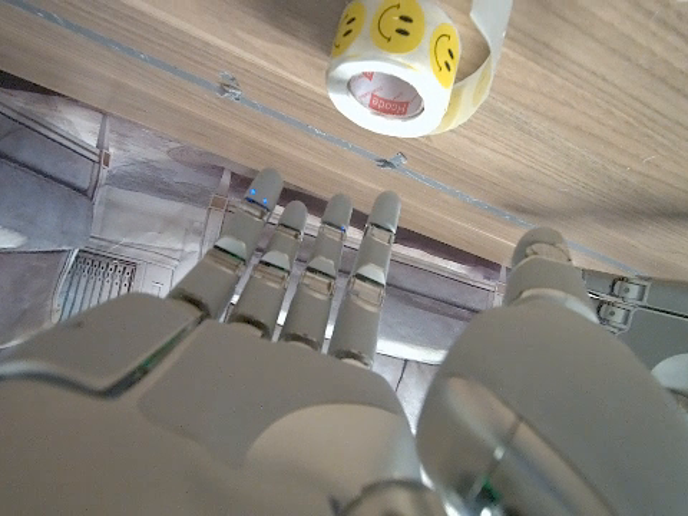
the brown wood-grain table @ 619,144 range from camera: 202 mm
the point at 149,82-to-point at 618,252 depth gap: 66 mm
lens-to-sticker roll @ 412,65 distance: 144 mm
